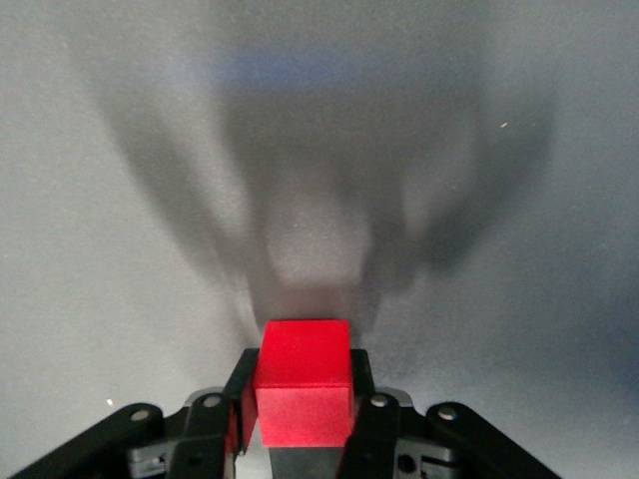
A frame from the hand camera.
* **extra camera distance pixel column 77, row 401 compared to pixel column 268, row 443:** 5.2 centimeters
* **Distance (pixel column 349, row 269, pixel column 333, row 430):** 5.8 centimeters
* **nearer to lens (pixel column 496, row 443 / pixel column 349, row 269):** pixel column 496, row 443
